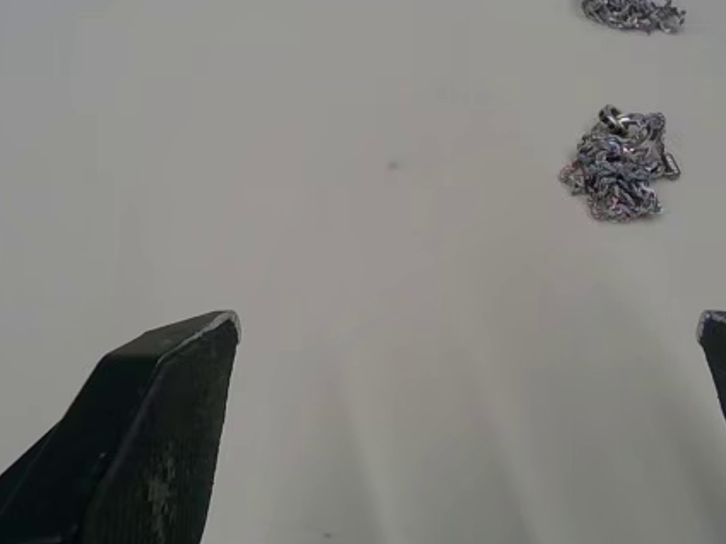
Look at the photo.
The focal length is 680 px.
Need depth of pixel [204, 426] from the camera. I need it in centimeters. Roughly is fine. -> 9
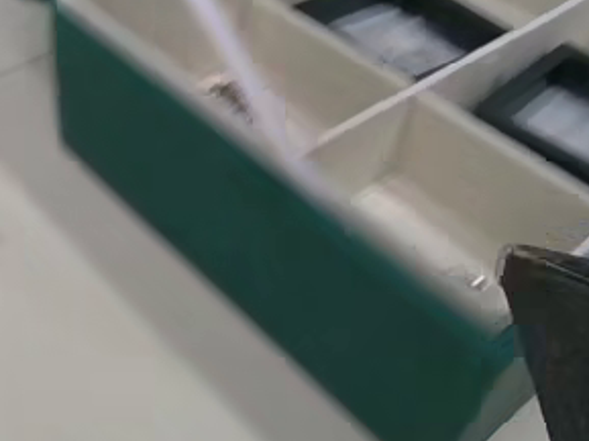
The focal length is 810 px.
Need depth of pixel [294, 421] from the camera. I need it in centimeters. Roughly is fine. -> 22
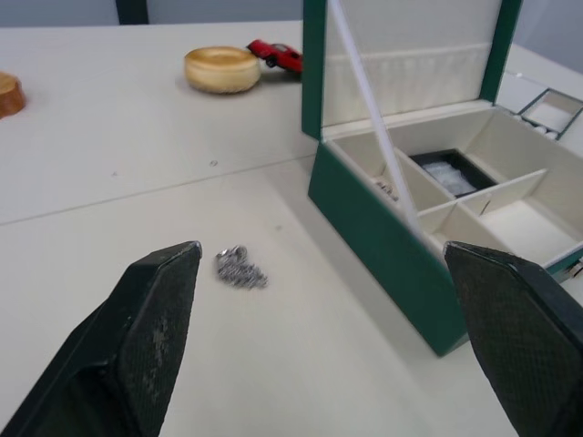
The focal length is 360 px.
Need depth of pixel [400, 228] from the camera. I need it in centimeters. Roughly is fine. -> 23
